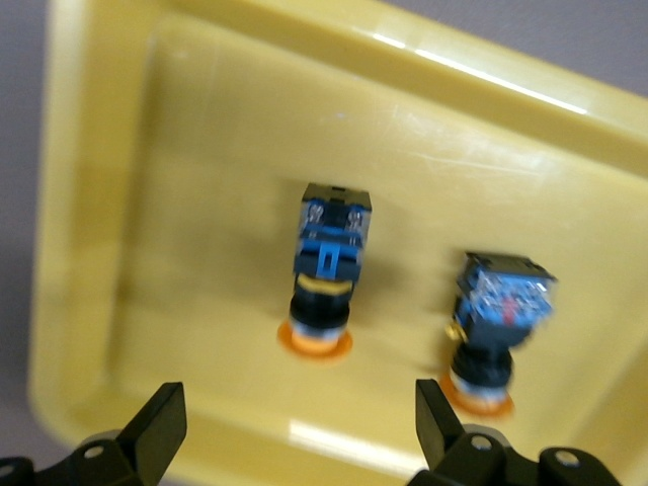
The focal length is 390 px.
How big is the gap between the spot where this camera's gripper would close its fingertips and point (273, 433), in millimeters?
103

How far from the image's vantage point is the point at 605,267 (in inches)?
7.53

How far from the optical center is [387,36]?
14.4 cm

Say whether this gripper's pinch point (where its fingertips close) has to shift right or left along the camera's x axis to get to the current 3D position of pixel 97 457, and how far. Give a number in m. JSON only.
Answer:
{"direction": "left", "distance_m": 0.049}

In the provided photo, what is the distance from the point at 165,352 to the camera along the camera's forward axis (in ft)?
0.758

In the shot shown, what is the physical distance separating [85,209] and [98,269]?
0.125 feet

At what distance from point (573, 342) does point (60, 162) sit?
0.264 meters

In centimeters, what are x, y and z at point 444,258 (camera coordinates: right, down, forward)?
(5.9, 0.7, 19.7)

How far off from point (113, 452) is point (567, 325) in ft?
0.687

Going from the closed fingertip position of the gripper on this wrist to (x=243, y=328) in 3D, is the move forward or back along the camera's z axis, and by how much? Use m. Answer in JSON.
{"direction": "forward", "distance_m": 0.057}

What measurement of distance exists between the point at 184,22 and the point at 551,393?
0.266 metres

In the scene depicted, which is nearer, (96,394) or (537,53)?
(537,53)

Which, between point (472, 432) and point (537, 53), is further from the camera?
point (537, 53)

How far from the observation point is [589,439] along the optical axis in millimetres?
221

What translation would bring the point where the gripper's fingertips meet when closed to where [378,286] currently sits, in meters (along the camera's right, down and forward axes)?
(0.038, -0.038, 0.041)

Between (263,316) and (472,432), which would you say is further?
(263,316)

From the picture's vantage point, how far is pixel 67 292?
19.3 cm

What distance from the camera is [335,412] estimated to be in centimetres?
23.7

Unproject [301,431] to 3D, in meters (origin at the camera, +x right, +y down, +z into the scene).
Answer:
(-0.016, 0.117, 0.244)

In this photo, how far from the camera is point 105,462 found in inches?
3.88

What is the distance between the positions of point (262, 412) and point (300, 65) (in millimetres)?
197

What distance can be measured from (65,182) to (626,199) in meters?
0.253

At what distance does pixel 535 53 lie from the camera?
0.163 m

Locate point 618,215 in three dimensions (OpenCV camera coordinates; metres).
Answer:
(0.137, -0.014, 0.182)

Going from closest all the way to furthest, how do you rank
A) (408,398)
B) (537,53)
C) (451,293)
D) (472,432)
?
(472,432)
(537,53)
(451,293)
(408,398)

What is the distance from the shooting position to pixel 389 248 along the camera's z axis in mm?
197

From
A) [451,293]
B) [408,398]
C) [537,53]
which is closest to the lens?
[537,53]
